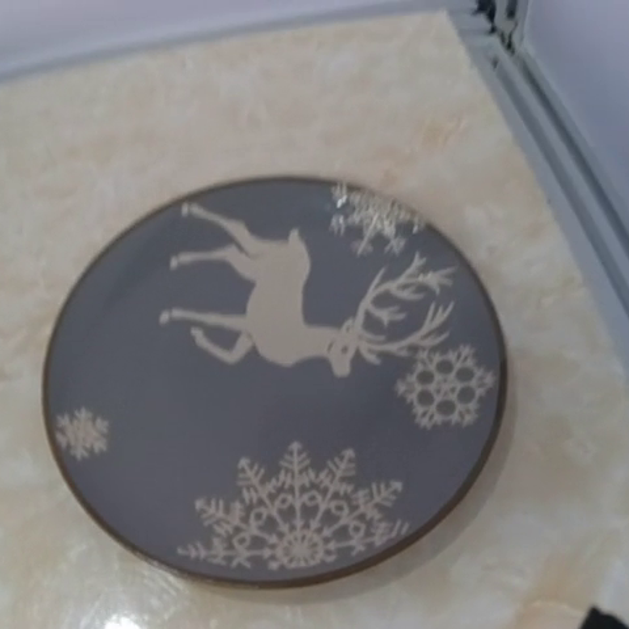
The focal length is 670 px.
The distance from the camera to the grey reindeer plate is 12 in.
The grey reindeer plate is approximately 8 in in width.
